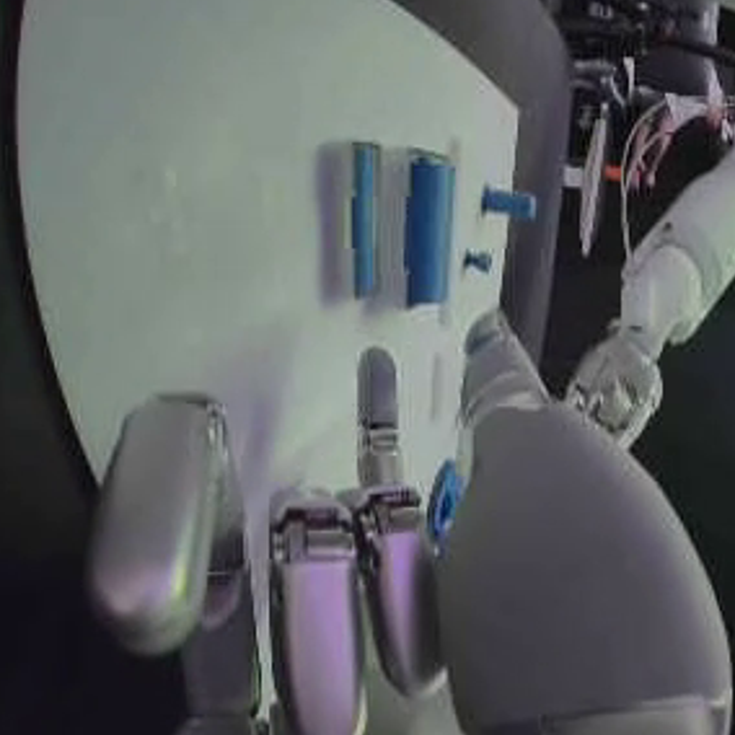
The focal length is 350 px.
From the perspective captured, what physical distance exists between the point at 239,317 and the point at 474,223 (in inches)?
8.66

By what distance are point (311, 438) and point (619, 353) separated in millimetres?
342

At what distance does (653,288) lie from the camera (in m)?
0.307

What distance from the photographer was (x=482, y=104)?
0.836ft

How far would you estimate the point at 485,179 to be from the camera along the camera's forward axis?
287mm

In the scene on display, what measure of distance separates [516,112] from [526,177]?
0.092 metres

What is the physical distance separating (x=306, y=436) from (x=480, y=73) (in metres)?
0.253

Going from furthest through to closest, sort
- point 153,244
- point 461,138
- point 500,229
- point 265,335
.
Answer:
1. point 500,229
2. point 461,138
3. point 265,335
4. point 153,244

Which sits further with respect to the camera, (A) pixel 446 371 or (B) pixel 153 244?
(A) pixel 446 371

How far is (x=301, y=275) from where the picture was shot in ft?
0.492

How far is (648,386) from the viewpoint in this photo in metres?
0.292

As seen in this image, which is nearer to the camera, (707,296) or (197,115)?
(197,115)

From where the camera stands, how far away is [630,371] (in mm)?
309

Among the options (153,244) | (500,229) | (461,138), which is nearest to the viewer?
(153,244)

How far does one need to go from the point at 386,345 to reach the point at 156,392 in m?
0.134

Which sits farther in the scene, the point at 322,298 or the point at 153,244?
the point at 322,298

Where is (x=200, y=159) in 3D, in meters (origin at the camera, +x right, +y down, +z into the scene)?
(-0.055, -0.055, 0.105)

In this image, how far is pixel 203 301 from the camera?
11.6cm

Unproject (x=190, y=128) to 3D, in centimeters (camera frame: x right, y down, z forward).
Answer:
(-5.8, -6.2, 10.0)

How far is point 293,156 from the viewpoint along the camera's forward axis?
13.4cm

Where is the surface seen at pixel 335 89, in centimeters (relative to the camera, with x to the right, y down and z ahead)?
(-1.8, -9.8, 14.2)

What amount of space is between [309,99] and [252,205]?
1.74 inches

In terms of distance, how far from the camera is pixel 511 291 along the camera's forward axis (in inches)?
17.37
